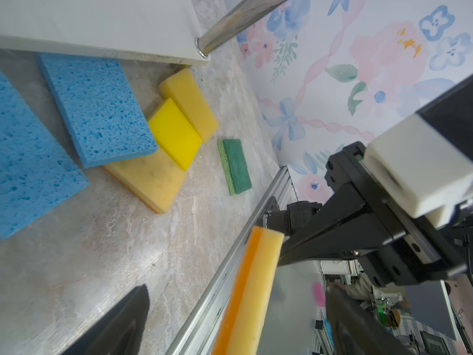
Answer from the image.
Sliding the pale yellow sponge at (179, 88) over to the green sponge at (238, 180) would move it in the image in this vertical direction: down.
The gripper backs away from the pale yellow sponge at (179, 88) by moving to the right.
To align with the gripper, the bright yellow sponge at (177, 137) must be shifted in the image frame to the right.
The green sponge at (238, 180) is offset from the bright yellow sponge at (177, 137), in the camera's directions, by 9.5 centimeters right, 6.1 centimeters down and 13.6 centimeters forward.
